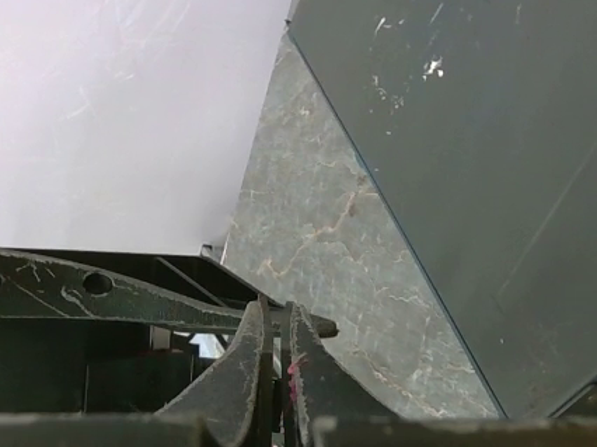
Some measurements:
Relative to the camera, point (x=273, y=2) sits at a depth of 73.5 centimeters.
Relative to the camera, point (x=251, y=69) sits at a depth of 75.3 centimeters.
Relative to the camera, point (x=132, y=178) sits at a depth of 74.7 centimeters.
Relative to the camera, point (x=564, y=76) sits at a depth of 24.0 centimeters.
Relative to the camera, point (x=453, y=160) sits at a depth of 29.4 centimeters.
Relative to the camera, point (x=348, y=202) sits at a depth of 46.7 centimeters.
